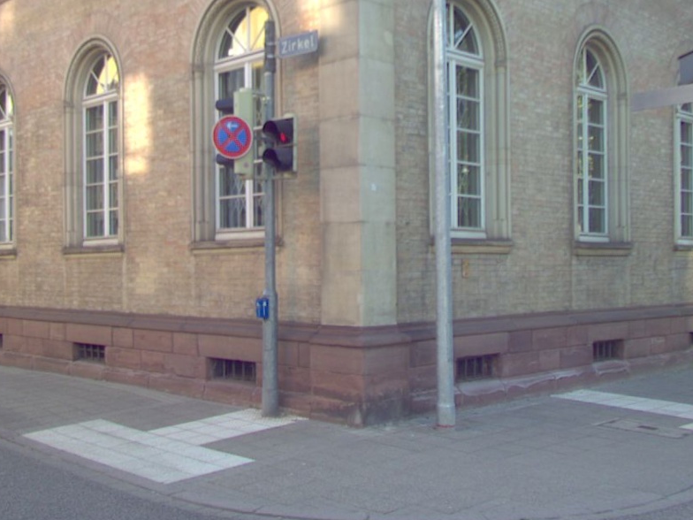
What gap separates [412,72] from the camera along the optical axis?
9.14 metres

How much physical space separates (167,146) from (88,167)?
7.34 feet

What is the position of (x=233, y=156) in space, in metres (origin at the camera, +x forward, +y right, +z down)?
(10.58, -1.38, -1.21)

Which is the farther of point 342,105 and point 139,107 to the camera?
point 139,107

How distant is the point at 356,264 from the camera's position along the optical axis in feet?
27.8

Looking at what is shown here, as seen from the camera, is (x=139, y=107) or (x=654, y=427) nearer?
(x=654, y=427)

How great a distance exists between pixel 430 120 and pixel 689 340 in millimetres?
6780

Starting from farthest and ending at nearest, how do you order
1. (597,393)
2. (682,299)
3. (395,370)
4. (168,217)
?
(682,299) → (597,393) → (168,217) → (395,370)

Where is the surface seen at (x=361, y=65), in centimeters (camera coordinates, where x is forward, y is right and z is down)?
(848, 12, -181)

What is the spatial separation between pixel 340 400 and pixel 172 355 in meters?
2.87

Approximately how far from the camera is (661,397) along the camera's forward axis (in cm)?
1138

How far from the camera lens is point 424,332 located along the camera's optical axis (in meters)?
9.25

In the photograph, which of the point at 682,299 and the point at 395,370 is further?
the point at 682,299

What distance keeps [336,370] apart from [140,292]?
364 centimetres

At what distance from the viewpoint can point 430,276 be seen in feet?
30.6

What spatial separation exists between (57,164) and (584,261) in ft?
24.3

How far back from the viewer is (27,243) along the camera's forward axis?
1311cm

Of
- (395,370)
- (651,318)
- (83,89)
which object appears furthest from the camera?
(651,318)

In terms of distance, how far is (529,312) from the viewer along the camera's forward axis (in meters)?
10.8

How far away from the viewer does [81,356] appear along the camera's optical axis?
12047 millimetres

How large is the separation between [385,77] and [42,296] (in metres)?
6.71

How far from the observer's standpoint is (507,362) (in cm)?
1023

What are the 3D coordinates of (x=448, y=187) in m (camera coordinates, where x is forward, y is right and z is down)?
(10.07, 1.12, -0.79)
